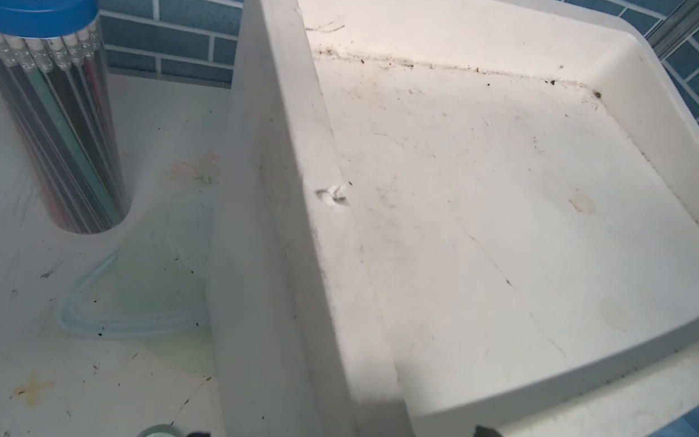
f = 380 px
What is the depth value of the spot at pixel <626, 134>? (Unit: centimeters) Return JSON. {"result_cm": 25.0}
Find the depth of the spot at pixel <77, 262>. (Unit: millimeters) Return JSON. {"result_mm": 319}
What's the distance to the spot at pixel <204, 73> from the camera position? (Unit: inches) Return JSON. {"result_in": 19.4}
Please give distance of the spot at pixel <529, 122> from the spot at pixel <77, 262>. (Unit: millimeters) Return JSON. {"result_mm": 363}
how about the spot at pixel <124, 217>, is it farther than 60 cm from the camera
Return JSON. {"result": false}
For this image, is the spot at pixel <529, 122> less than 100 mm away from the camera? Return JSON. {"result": false}
